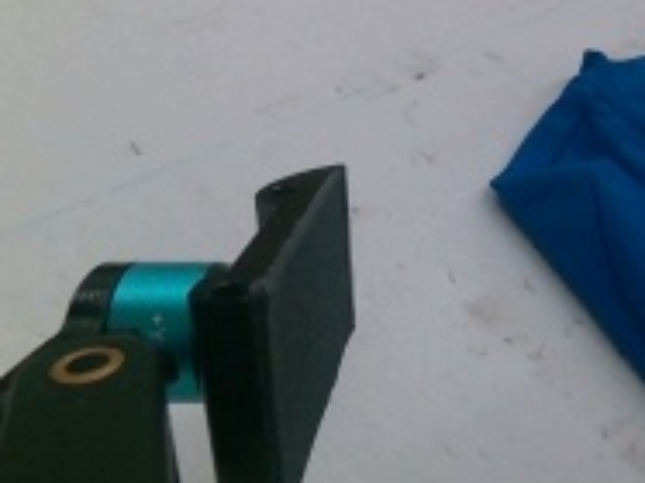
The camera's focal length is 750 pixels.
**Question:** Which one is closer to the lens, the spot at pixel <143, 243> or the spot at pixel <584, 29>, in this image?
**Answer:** spot at pixel <143, 243>

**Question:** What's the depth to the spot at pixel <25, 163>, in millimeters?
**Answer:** 222

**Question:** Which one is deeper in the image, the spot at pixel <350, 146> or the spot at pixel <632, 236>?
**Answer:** spot at pixel <350, 146>

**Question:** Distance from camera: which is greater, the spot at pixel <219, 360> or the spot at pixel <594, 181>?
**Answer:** spot at pixel <594, 181>

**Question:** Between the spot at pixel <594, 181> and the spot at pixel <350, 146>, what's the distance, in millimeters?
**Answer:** 76

